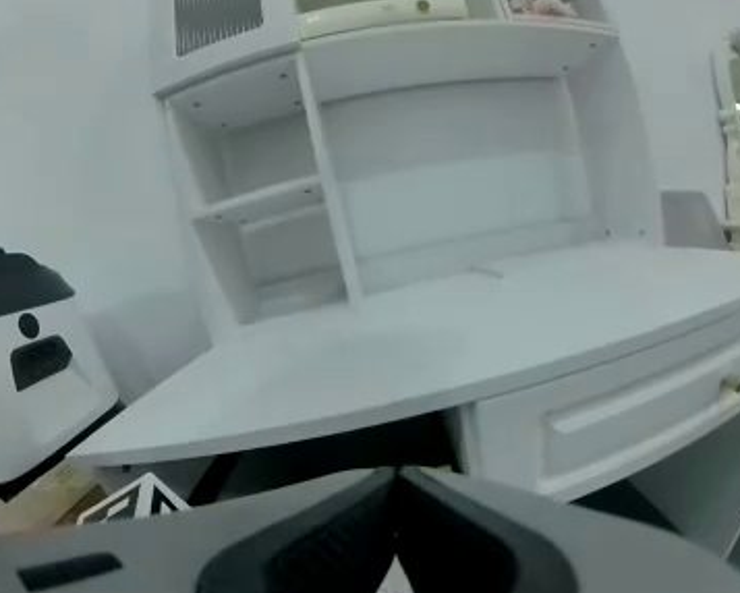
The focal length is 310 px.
How much distance separates the camera from the closed drawer located at (658, 407), in inches? Return JSON.
=> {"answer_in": 8.5}
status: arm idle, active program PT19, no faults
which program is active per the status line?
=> PT19
The point at (287, 394) is it farther from camera than the point at (258, 86)? Return JSON.
=> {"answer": false}
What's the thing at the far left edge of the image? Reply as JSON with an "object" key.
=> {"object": "black-and-white device"}
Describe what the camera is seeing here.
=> A tilted wide-angle view of a mostly bare white desk with a hutch of shelves above it, a black-and-white device at the left and dark gripper fingers at the bottom.
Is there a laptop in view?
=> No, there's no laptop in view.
